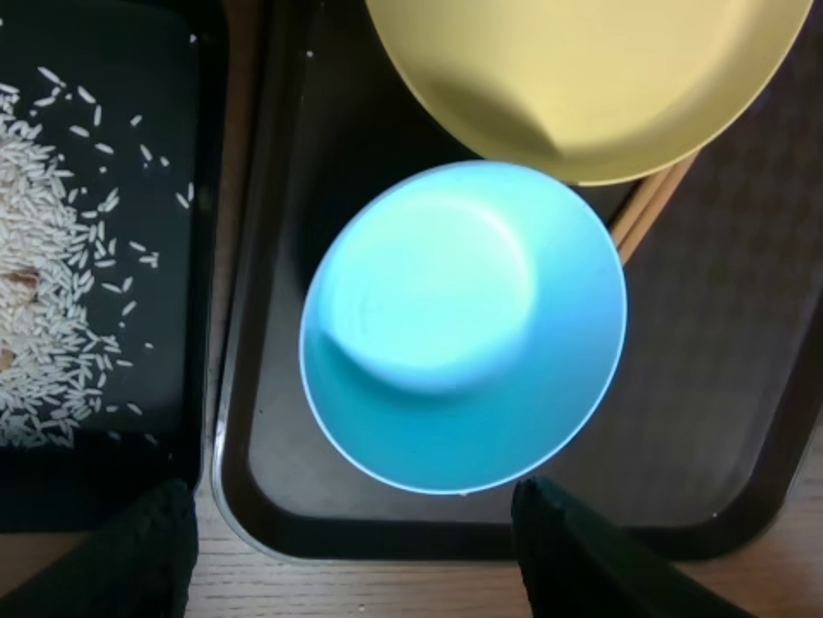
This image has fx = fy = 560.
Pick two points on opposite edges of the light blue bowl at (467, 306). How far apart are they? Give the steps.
Physical size ~ 12.1 cm
Edges: (340, 450), (585, 205)
Apparent size = sqrt((585 - 340)**2 + (450 - 205)**2) = 346 px
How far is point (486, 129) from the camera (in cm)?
22.0
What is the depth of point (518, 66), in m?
0.218
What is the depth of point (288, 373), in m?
0.233
